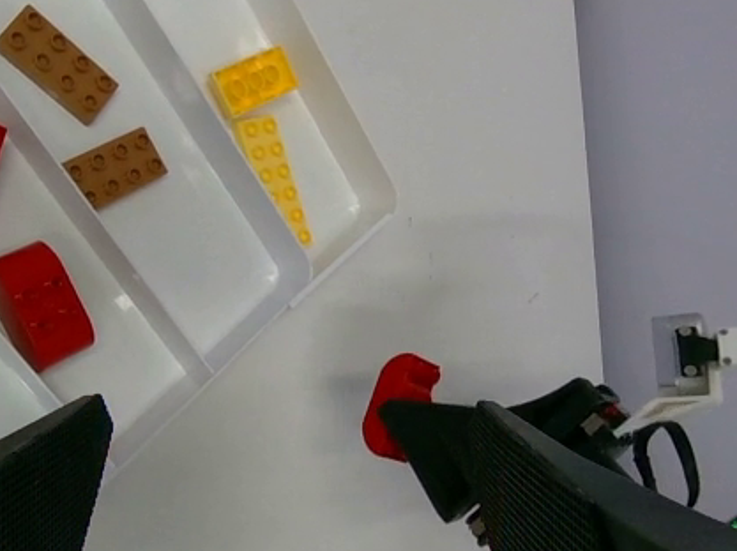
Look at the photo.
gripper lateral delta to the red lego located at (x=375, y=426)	0.04 metres right
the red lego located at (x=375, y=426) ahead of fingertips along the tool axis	0.13 metres
